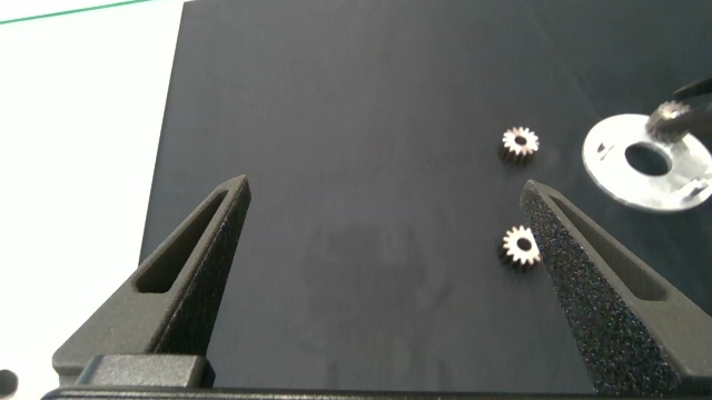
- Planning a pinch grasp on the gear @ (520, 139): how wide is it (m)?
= 0.043
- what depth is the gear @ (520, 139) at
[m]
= 0.439
